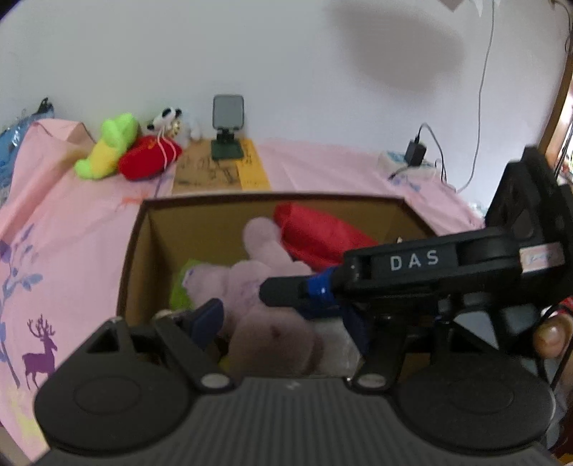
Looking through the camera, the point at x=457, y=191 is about 0.97 meters away.
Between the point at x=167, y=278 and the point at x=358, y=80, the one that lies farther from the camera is the point at x=358, y=80.
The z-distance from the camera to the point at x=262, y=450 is 0.04 meters.
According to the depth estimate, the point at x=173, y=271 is 0.29 meters from the camera.
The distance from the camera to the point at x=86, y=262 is 0.28 meters.
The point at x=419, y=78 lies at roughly 0.61 meters from the camera.
